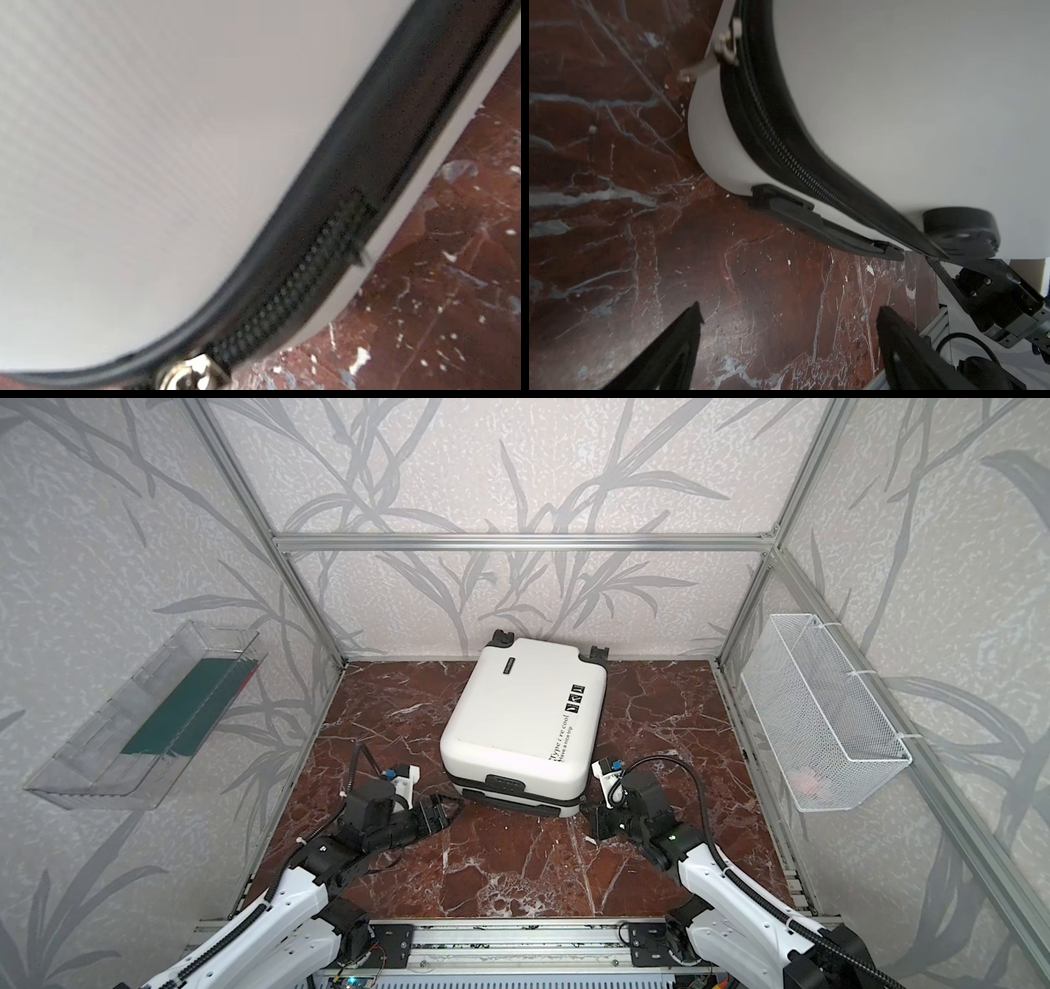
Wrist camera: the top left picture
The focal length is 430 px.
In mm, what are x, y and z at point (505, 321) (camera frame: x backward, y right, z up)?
(-168, 81, -40)

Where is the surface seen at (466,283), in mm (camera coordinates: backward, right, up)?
(-175, 72, -30)

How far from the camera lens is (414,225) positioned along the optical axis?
0.607 feet

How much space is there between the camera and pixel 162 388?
0.092 meters

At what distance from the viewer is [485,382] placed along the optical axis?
16.5 cm

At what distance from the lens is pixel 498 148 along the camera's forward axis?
7.26 inches

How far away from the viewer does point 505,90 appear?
0.189 m

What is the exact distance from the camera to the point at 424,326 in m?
0.174

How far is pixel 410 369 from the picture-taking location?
0.564 ft

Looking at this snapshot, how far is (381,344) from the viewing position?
0.177 m

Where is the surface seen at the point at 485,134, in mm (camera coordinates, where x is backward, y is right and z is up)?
(-187, 84, 23)

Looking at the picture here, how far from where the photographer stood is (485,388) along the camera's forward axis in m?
0.165
